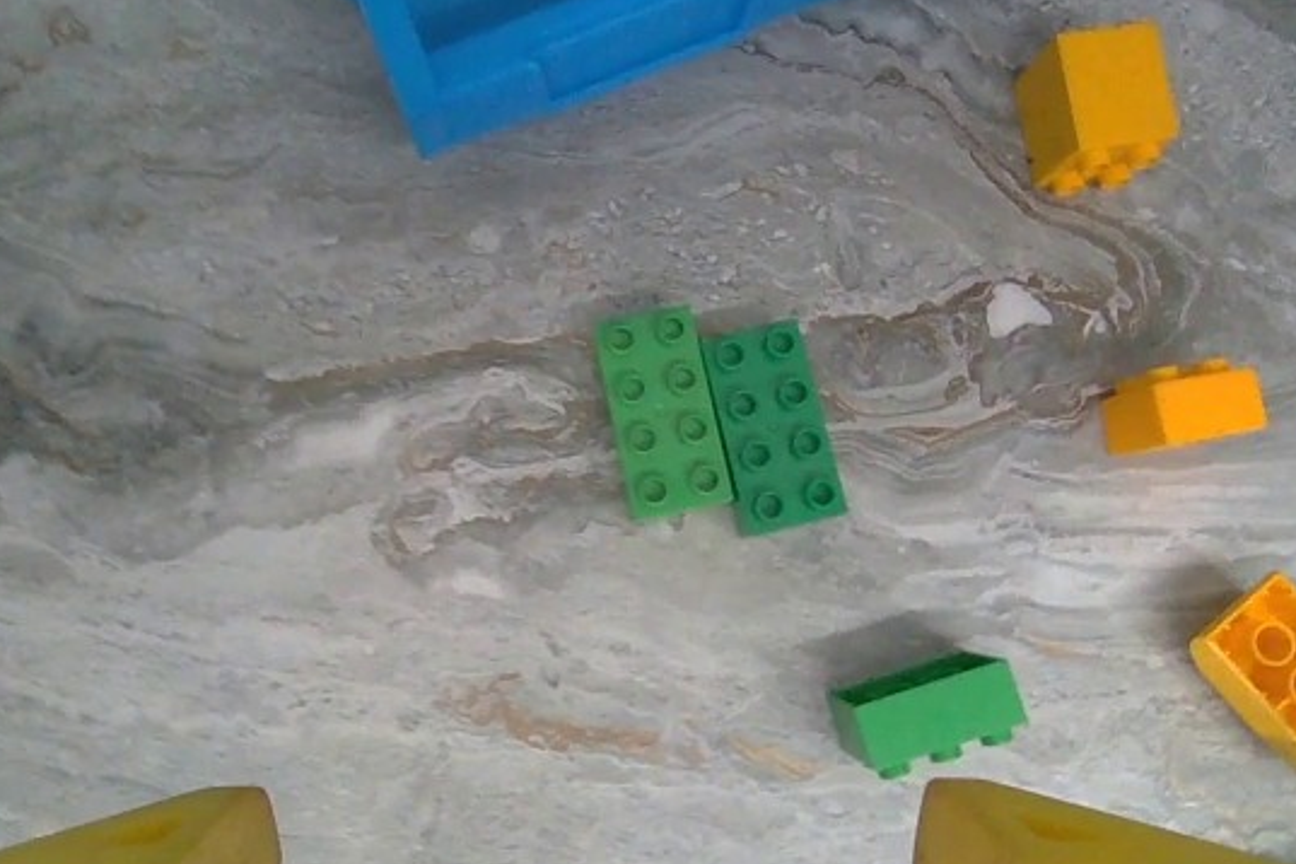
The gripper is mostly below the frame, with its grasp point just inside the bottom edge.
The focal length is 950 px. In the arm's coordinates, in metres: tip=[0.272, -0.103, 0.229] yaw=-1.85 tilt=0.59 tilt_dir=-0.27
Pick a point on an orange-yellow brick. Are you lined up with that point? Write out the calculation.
Orange-yellow brick: pixel (1094, 97)
Spot straight below the gripper: (598, 682)
Error right in the image ≈ 0.155 m
Error up in the image ≈ 0.181 m
Image right, in the arm's axes = (cos(yaw), sin(yaw)) = (cos(-1.85), sin(-1.85)) = (-0.276, -0.961)
Image up, in the arm's axes = (-sin(yaw), cos(yaw)) = (0.961, -0.276)
Move = error right × image right + error up × image up = 0.155 × (-0.276, -0.961) + 0.181 × (0.961, -0.276) = (0.131, -0.199) m
Target = tip + move = (0.272, -0.103) + (0.131, -0.199) = (0.403, -0.302) m
Distance to move = √(0.131² + (-0.199)²) = 0.238 m
Lined up (within 0.02 m)? 0.238 ≥ 0.02, so no
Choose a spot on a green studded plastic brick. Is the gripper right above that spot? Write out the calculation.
Green studded plastic brick: pixel (650, 351)
Spot straight below the gripper: (598, 682)
Error right in the image ≈ 0.017 m
Error up in the image ≈ 0.104 m
Image right, in the arm's axes = (cos(yaw), sin(yaw)) = (cos(-1.85), sin(-1.85)) = (-0.276, -0.961)
Image up, in the arm's axes = (-sin(yaw), cos(yaw)) = (0.961, -0.276)
Move = error right × image right + error up × image up = 0.017 × (-0.276, -0.961) + 0.104 × (0.961, -0.276) = (0.095, -0.045) m
Target = tip + move = (0.272, -0.103) + (0.095, -0.045) = (0.367, -0.148) m
Distance to move = √(0.095² + (-0.045)²) = 0.105 m
Lined up (within 0.02 m)? 0.105 ≥ 0.02, so no
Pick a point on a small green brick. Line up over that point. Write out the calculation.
Small green brick: pixel (778, 452)
Spot straight below the gripper: (598, 682)
Error right in the image ≈ 0.057 m
Error up in the image ≈ 0.071 m
Image right, in the arm's axes = (cos(yaw), sin(yaw)) = (cos(-1.85), sin(-1.85)) = (-0.276, -0.961)
Image up, in the arm's axes = (-sin(yaw), cos(yaw)) = (0.961, -0.276)
Move = error right × image right + error up × image up = 0.057 × (-0.276, -0.961) + 0.071 × (0.961, -0.276) = (0.052, -0.074) m
Target = tip + move = (0.272, -0.103) + (0.052, -0.074) = (0.324, -0.177) m
Distance to move = √(0.052² + (-0.074)²) = 0.090 m
Already lined up (within 0.02 m)? 0.090 ≥ 0.02, so no
